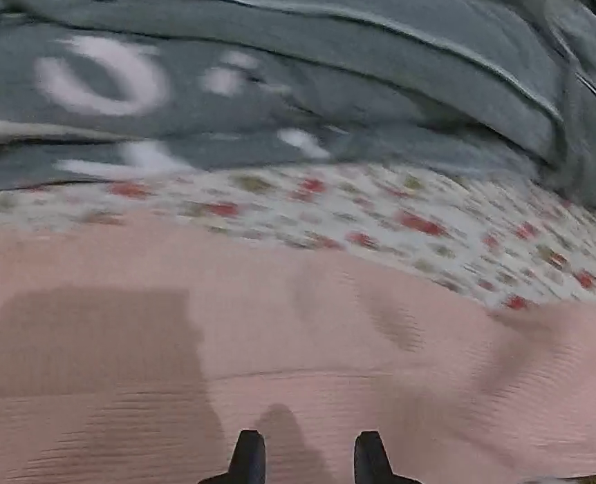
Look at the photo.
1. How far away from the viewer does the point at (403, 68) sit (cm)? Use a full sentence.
The distance from the camera to the point at (403, 68) is 34 centimetres.
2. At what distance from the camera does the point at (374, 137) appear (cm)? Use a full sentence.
The point at (374, 137) appears at a camera distance of 38 centimetres.
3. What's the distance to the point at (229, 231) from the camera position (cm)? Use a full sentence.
Seen from the camera, the point at (229, 231) lies at a depth of 29 centimetres.
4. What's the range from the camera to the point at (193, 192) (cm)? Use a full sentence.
Relative to the camera, the point at (193, 192) sits at a depth of 32 centimetres.
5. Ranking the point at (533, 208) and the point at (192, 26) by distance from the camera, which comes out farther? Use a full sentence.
Comparing the point at (533, 208) with the point at (192, 26), the object at greater depth is the point at (533, 208).
